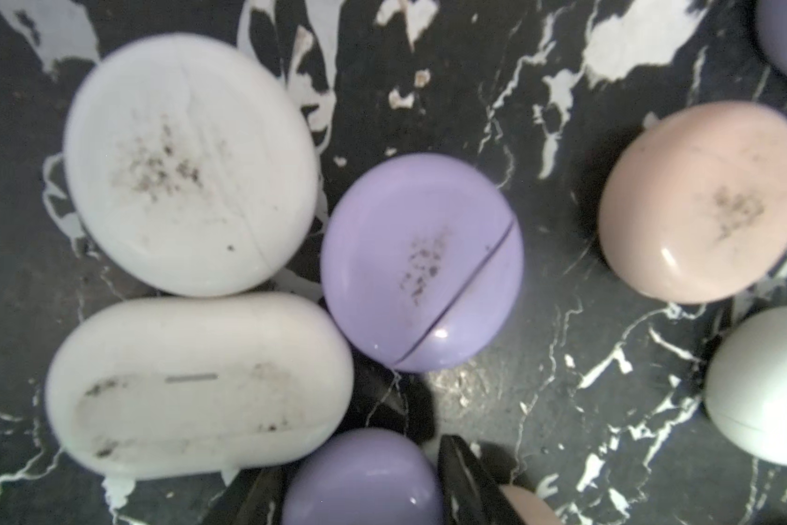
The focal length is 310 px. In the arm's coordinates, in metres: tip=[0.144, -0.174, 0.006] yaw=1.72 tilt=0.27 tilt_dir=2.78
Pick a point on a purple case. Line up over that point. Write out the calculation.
Purple case: at (363, 506)
Where the gripper would land: (365, 453)
Gap right in the image ≈ -0.003 m
Gap up in the image ≈ 0.005 m (measured in the arm's xy plane; from this camera angle, the point appears below the landing spot)
Image right, in the arm's axes = (cos(yaw), sin(yaw)) = (cos(1.72), sin(1.72)) = (-0.149, 0.989)
Image up, in the arm's axes = (-sin(yaw), cos(yaw)) = (-0.989, -0.149)
Move = gap right × image right + gap up × image up = -0.003 × (-0.149, 0.989) + 0.005 × (-0.989, -0.149) = (-0.004, -0.004) m
New position = tip + move = (0.144, -0.174) + (-0.004, -0.004) = (0.140, -0.178) m
Distance to move = √((-0.004)² + (-0.004)²) = 0.006 m
Already lined up (within 0.02 m)? 0.006 < 0.02, so yes
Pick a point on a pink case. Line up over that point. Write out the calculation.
Pink case: at (704, 205)
Where the gripper would land: (365, 453)
Gap right in the image ≈ 0.076 m
Gap up in the image ≈ 0.069 m
Image right, in the arm's axes = (cos(yaw), sin(yaw)) = (cos(1.72), sin(1.72)) = (-0.149, 0.989)
Image up, in the arm's axes = (-sin(yaw), cos(yaw)) = (-0.989, -0.149)
Move = gap right × image right + gap up × image up = 0.076 × (-0.149, 0.989) + 0.069 × (-0.989, -0.149) = (-0.080, 0.065) m
New position = tip + move = (0.144, -0.174) + (-0.080, 0.065) = (0.064, -0.109) m
Distance to move = √((-0.080)² + 0.065²) = 0.103 m
Already lined up (within 0.02 m)? 0.103 ≥ 0.02, so no
